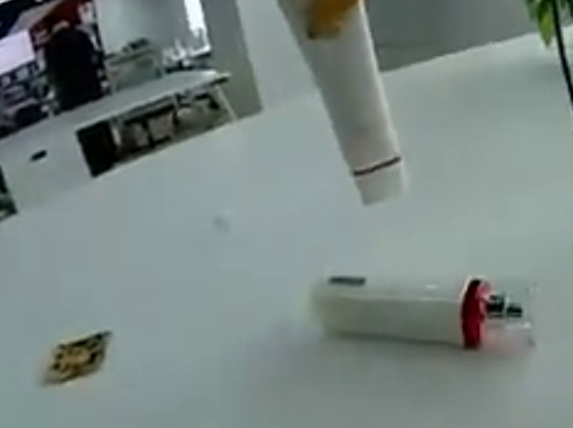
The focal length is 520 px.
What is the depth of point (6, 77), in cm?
425.5
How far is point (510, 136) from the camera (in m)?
0.739
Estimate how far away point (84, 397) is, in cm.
36.8
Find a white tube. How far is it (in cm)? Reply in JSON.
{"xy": [343, 60], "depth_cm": 36.0}
